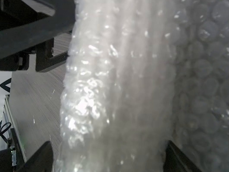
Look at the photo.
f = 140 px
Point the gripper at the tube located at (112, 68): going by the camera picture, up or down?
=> up
